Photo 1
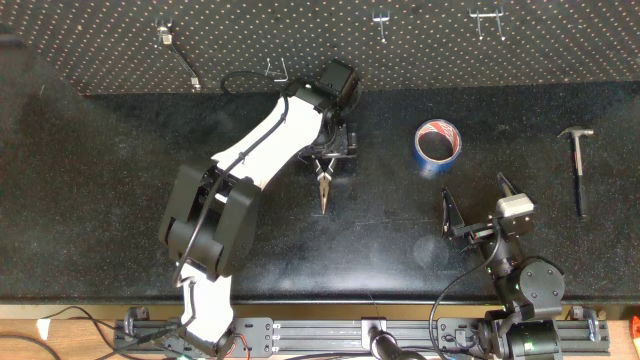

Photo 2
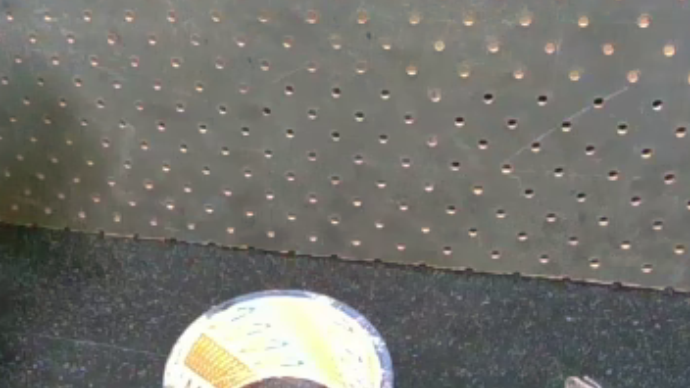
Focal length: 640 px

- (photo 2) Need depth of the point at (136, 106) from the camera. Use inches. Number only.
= 14.6
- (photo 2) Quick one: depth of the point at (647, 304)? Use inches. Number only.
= 14.3
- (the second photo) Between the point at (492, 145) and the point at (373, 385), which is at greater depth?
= point at (492, 145)
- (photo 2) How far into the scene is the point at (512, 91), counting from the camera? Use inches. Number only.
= 13.3
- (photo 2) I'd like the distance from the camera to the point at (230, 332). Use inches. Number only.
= 10.9
